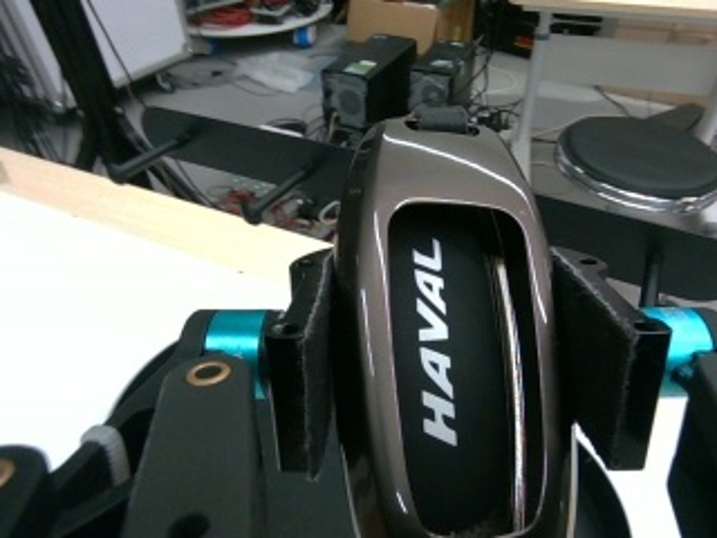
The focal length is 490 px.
Input: Looking from the camera, how much further away is point [178, 59] than the glossy brown car key fob at [453, 337]? Round it.
Output: 229 cm
Input: How much distance separates the camera from the stool at [641, 160]? Round it.
Output: 89 cm
Input: Compute the depth of point [518, 128] in camera coordinates. Round it.
Output: 176 cm
Input: How far is it from the glossy brown car key fob at [453, 337] over to the stool at [641, 160]? Round it.
Output: 99 cm
Input: Which lies at a shorter distance from the camera: point [621, 207] or point [429, 137]?
Output: point [429, 137]
Input: Could you estimate how far point [178, 379] is from the camera? Round it.
Output: 7 cm
Input: Could you estimate how far point [77, 232] is from the camera? Round it.
Output: 48 cm
Input: the camera and point [520, 386] more than 10 cm apart?
Output: nope
